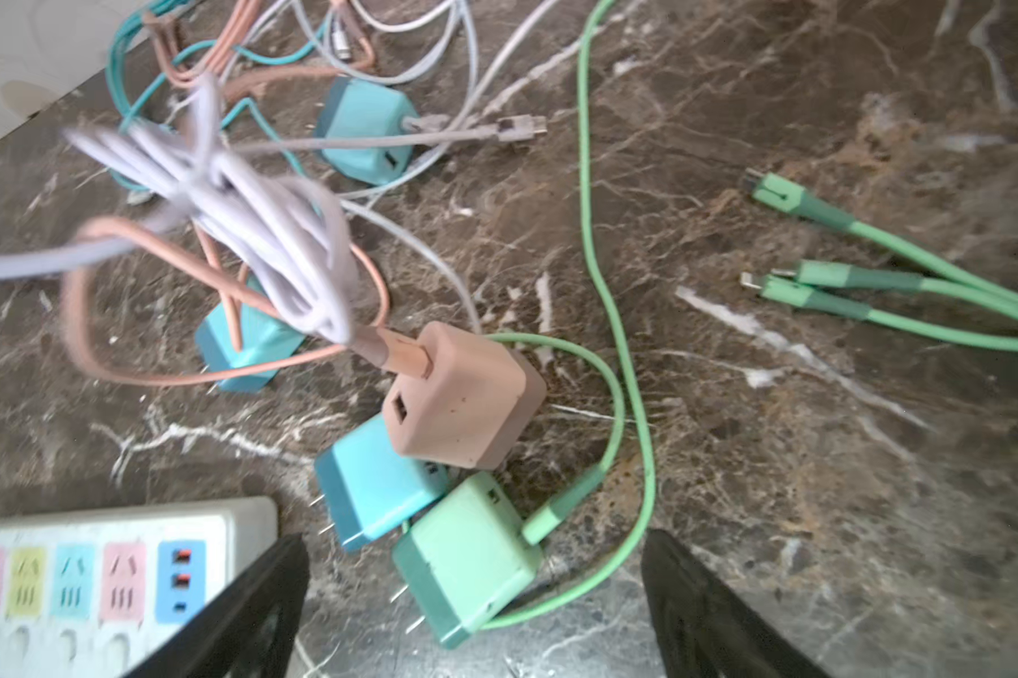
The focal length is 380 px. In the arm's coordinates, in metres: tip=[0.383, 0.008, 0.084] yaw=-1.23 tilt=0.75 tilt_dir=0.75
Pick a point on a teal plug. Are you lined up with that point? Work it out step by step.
Teal plug: pixel (273, 340)
Where the gripper would land if lowered straight down: (529, 496)
Offset right in the picture ≈ -0.125 m
Offset up in the picture ≈ 0.068 m
Picture right, in the arm's axes = (cos(yaw), sin(yaw)) = (cos(-1.23), sin(-1.23)) = (0.334, -0.942)
Picture up, in the arm's axes = (-sin(yaw), cos(yaw)) = (0.942, 0.334)
Move = offset right × picture right + offset up × picture up = -0.125 × (0.334, -0.942) + 0.068 × (0.942, 0.334) = (0.022, 0.140) m
Target = tip + move = (0.383, 0.008) + (0.022, 0.140) = (0.405, 0.148) m
Length of the move = √(0.022² + 0.140²) = 0.142 m
Lined up (within 0.02 m)? 0.142 ≥ 0.02, so no
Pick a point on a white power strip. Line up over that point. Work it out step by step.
White power strip: pixel (62, 594)
Where the gripper would land if lowered straight down: (529, 496)
Offset right in the picture ≈ -0.253 m
Offset up in the picture ≈ -0.056 m
Picture right, in the arm's axes = (cos(yaw), sin(yaw)) = (cos(-1.23), sin(-1.23)) = (0.334, -0.942)
Picture up, in the arm's axes = (-sin(yaw), cos(yaw)) = (0.942, 0.334)
Move = offset right × picture right + offset up × picture up = -0.253 × (0.334, -0.942) + (-0.056) × (0.942, 0.334) = (-0.137, 0.220) m
Target = tip + move = (0.383, 0.008) + (-0.137, 0.220) = (0.246, 0.228) m
Length of the move = √((-0.137)² + 0.220²) = 0.259 m
Lined up before the move (within 0.02 m)? 0.259 ≥ 0.02, so no
